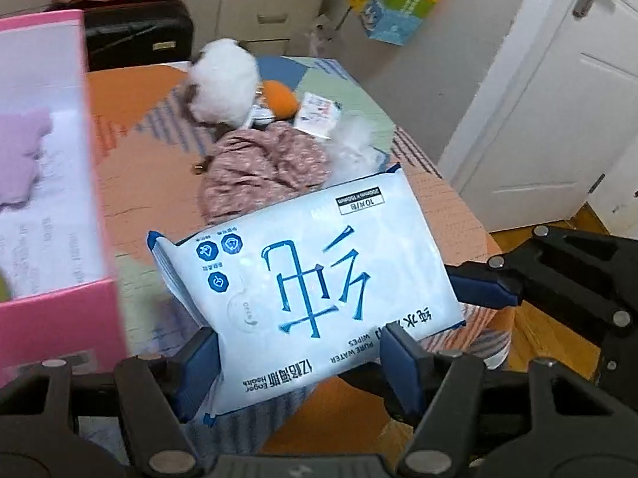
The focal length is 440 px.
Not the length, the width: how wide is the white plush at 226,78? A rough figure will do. 0.07m.
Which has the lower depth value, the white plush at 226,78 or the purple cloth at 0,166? The purple cloth.
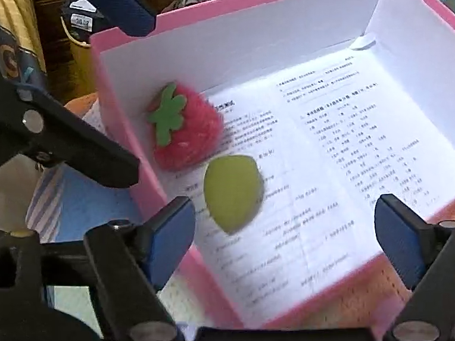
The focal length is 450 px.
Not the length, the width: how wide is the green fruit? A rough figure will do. 0.04m.
